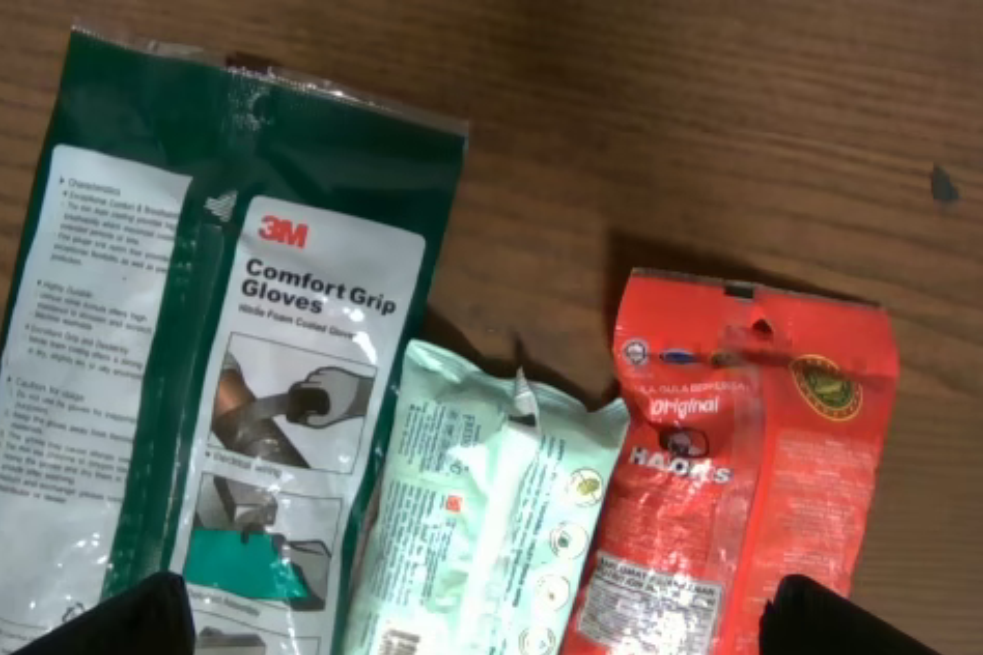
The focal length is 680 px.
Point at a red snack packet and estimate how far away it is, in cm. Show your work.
Pixel: (755, 365)
Edge pixels: (613, 487), (862, 534)
Size in the image = sqrt((862 - 613)^2 + (534 - 487)^2) = 253 px
Actual size: about 8.8 cm
Depth = focal length * actual size / size in the image = 680 * 8.8 / 253 = 23.7 cm
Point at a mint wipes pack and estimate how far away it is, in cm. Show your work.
Pixel: (502, 452)
Edge pixels: (374, 525), (578, 579)
Size in the image = sqrt((578 - 374)^2 + (579 - 525)^2) = 211 px
Actual size: about 7.2 cm
Depth = focal length * actual size / size in the image = 680 * 7.2 / 211 = 23.2 cm
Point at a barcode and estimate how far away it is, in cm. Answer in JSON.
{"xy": [397, 651], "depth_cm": 22.7}
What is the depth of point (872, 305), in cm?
26.1
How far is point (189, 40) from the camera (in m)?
0.233
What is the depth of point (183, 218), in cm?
22.2
